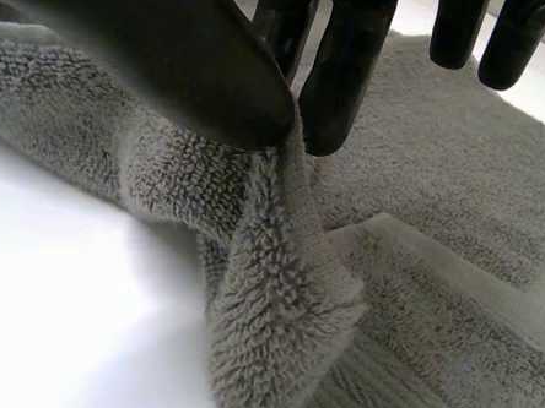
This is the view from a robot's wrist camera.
* **distance the surface at (34,344) to the surface at (9,238):** 4.9 cm.
* **farther from viewpoint the surface at (544,81) vs the surface at (9,238):** The surface at (544,81).
* **the surface at (34,344) distance to camera:** 16.8 cm.
* **camera range to the surface at (76,264):** 19.2 cm.
* **true distance the surface at (76,264) to the surface at (544,81):** 52.2 cm.
